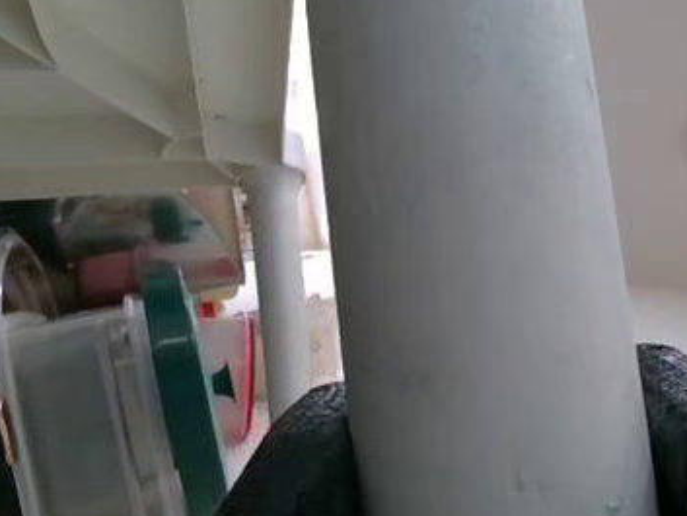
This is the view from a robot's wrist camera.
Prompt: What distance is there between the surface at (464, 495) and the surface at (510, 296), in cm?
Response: 1.8 cm

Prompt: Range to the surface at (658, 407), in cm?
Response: 7.2 cm

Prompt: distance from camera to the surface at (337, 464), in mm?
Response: 74 mm

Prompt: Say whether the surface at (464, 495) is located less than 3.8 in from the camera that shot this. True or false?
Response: True

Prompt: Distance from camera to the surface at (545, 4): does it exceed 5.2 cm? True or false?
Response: True

